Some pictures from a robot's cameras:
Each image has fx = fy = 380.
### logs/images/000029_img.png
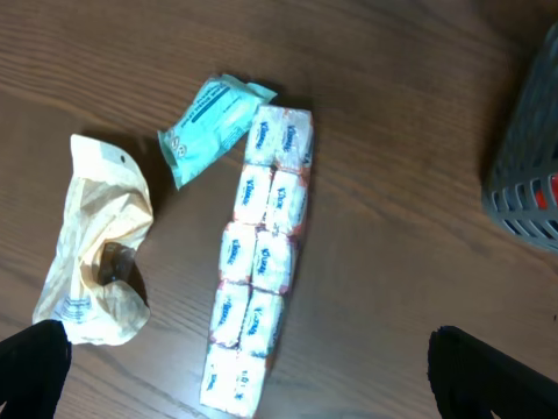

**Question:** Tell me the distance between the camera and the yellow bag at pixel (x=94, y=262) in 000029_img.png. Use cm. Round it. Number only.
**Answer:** 36

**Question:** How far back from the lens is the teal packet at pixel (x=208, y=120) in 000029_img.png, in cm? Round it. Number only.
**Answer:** 36

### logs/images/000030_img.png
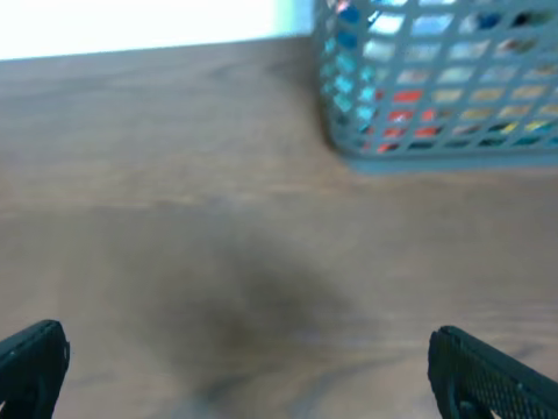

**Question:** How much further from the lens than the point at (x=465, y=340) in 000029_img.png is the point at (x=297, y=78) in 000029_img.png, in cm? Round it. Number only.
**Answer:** 33

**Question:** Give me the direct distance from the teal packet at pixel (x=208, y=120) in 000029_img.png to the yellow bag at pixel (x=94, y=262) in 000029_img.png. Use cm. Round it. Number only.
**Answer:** 18

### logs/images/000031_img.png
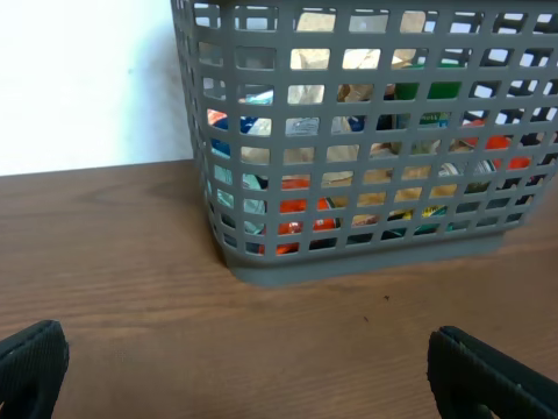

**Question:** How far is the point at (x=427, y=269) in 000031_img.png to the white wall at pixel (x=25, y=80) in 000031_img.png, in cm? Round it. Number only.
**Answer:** 56

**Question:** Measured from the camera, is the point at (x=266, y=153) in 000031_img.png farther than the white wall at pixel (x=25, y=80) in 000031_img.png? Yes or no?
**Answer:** no

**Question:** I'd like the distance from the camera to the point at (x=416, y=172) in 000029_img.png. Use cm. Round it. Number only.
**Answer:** 40

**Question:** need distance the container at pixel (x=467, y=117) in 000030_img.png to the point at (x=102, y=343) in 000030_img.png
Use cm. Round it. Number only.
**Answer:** 40

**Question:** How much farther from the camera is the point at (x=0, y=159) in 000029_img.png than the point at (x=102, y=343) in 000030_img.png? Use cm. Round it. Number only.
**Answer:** 8

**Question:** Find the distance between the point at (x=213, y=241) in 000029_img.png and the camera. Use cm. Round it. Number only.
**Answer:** 40

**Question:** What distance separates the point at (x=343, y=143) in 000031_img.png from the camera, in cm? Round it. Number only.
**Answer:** 29

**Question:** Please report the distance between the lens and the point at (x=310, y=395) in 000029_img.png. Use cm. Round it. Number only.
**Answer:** 39

